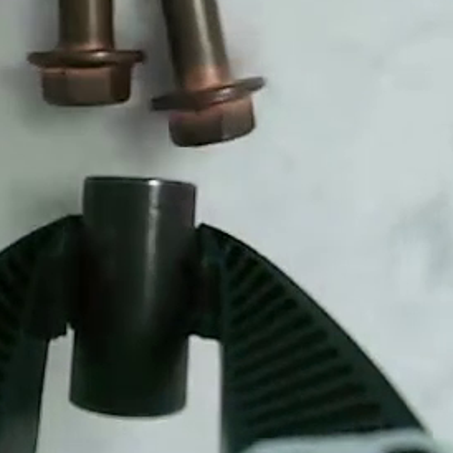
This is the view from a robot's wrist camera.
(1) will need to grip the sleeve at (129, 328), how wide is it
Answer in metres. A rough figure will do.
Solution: ~0.02 metres
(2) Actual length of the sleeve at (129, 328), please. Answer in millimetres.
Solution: ~37 millimetres
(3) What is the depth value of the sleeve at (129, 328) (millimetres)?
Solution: ~114 millimetres
